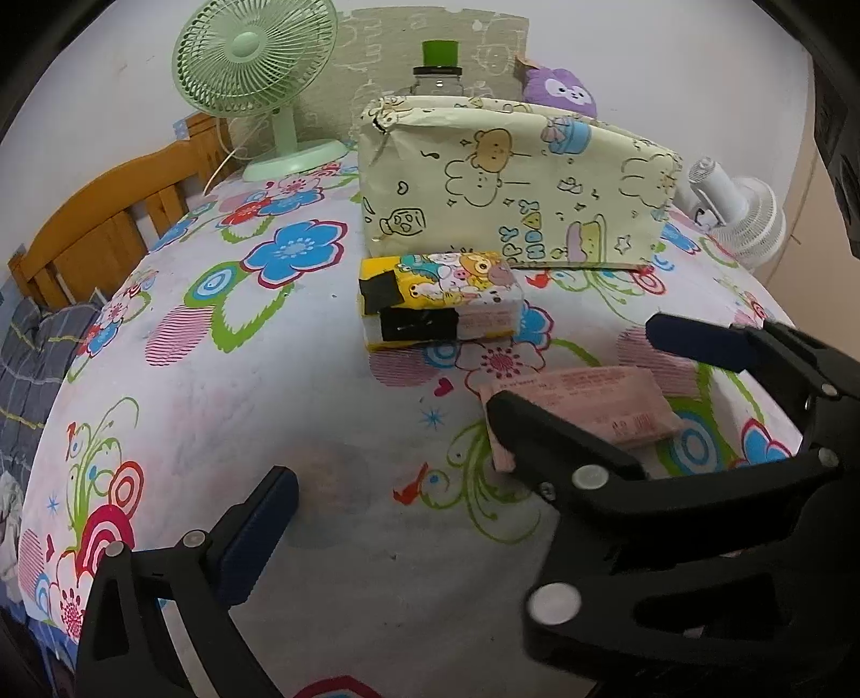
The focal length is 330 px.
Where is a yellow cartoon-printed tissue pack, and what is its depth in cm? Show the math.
Location: (449, 296)
Opposite edges: (360, 305), (520, 288)
Span in pixels = sqrt((520 - 360)**2 + (305 - 288)**2) = 161 px
Real span ~ 7.2 cm
Distance = focal length * real span / span in pixels = 330 * 7.2 / 161 = 14.8 cm
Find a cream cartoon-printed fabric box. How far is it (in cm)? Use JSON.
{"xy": [536, 185], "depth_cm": 14.7}
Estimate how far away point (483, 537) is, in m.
0.10
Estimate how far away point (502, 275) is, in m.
0.15
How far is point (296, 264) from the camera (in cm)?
20.5
